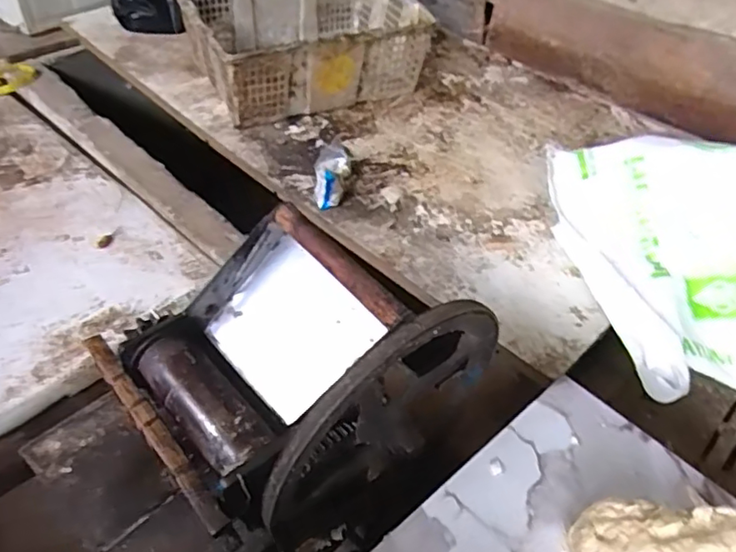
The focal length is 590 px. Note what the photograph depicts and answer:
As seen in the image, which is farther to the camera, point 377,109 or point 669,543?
point 377,109

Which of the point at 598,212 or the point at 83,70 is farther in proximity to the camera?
the point at 83,70

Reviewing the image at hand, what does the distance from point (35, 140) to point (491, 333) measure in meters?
1.059

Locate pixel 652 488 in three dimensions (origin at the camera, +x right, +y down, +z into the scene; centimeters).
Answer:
(23.5, 17.6, 49.2)

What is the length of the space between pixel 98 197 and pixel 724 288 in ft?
3.347

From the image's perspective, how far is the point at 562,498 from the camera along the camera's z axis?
1.567 ft

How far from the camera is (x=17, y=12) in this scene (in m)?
1.416

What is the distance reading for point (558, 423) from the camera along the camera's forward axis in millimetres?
528

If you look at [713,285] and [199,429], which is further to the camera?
[713,285]

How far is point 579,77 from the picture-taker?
4.715 ft

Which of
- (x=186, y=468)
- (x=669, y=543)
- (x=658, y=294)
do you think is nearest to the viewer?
(x=669, y=543)

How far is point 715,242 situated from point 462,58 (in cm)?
84.9

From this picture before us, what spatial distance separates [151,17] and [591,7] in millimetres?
1016

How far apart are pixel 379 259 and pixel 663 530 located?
622 mm

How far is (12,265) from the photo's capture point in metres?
0.917

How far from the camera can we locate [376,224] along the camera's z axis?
1.027 metres

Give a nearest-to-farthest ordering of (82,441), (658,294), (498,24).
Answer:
(82,441), (658,294), (498,24)

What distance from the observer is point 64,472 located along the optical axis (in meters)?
0.677

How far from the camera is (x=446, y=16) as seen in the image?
156.1 cm

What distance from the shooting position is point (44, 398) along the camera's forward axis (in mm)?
780

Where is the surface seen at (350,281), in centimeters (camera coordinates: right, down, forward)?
(-1.5, 0.5, 49.7)

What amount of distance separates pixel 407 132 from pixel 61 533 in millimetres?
937

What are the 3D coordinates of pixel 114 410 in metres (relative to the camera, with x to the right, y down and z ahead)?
(-0.325, 0.173, 0.738)
